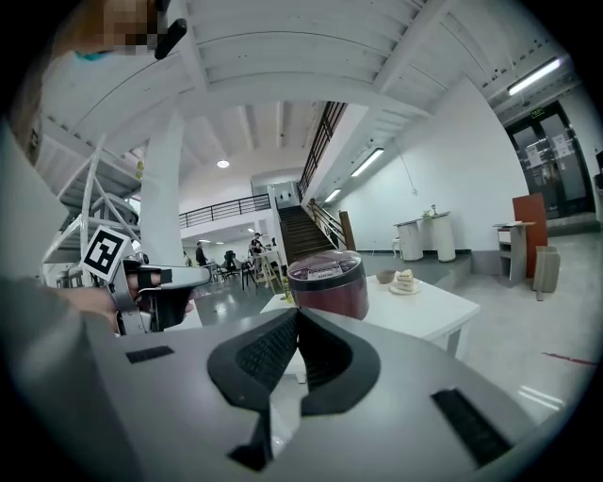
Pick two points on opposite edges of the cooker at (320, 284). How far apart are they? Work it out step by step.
Actual size ≈ 20.9 cm
Edge pixels: (289, 284), (366, 284)
Size in the image = 366 - 289 = 77 px
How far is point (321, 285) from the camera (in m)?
0.338
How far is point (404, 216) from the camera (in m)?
2.779
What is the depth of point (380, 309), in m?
0.456
